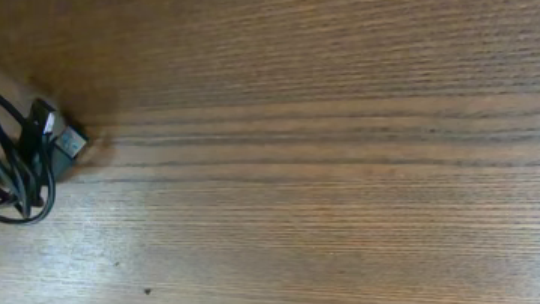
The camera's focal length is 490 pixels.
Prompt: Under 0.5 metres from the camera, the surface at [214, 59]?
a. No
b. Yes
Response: b

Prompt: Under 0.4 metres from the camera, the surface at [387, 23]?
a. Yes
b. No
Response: a

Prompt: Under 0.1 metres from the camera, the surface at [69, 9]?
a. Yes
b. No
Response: b

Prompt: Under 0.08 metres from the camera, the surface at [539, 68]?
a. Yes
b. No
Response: b

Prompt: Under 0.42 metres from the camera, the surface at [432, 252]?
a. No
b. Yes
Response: b

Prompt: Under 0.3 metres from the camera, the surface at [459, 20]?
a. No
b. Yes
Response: b

